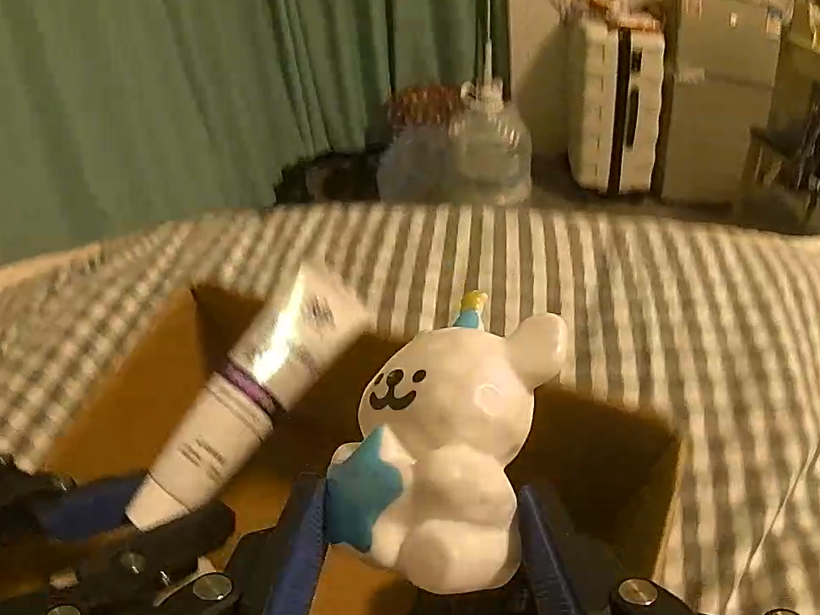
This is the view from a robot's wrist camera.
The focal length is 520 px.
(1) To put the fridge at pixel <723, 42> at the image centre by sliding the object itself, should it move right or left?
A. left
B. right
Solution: A. left
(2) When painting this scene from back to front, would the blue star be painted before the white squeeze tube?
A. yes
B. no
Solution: B. no
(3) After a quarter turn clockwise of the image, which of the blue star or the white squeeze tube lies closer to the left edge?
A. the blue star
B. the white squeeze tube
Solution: A. the blue star
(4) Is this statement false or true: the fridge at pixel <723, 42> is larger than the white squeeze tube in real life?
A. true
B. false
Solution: A. true
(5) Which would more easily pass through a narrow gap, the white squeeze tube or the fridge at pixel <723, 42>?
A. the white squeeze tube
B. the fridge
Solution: A. the white squeeze tube
